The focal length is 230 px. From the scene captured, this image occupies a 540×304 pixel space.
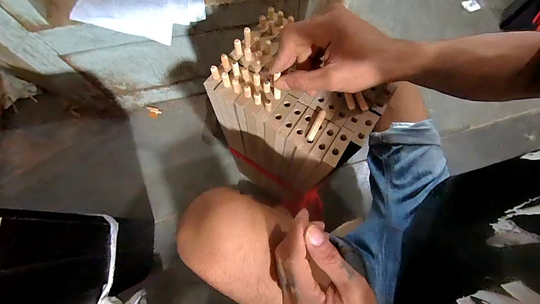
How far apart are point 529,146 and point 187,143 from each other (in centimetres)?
117.4

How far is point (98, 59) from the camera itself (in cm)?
59.1

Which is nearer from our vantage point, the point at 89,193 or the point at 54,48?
the point at 54,48

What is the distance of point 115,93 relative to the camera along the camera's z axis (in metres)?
0.723

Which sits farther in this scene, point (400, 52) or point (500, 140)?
point (500, 140)

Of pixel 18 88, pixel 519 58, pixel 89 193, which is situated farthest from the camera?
pixel 18 88

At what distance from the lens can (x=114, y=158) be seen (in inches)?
29.02

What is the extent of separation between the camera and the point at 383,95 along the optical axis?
28.5 centimetres

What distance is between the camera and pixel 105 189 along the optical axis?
2.317 ft

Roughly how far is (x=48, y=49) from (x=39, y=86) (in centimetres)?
37.0

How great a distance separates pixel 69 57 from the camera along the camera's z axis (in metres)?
0.564

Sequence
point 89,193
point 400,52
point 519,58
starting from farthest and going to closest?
point 89,193
point 519,58
point 400,52

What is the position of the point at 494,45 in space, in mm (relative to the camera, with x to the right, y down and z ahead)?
(256, -122, 262)

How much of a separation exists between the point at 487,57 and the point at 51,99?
3.765 feet

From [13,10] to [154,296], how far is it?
0.716m

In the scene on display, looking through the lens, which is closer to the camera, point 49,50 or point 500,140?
point 49,50

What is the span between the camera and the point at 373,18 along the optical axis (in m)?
1.133

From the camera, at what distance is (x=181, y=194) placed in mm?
712

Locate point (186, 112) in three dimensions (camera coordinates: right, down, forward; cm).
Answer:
(-28.7, -13.7, 79.0)

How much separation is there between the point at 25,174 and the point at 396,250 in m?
1.061

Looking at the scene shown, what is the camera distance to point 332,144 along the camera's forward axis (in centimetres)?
25.9

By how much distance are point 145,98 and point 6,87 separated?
46.7 centimetres

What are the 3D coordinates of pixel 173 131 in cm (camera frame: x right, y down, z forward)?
(-32.7, -6.8, 77.4)
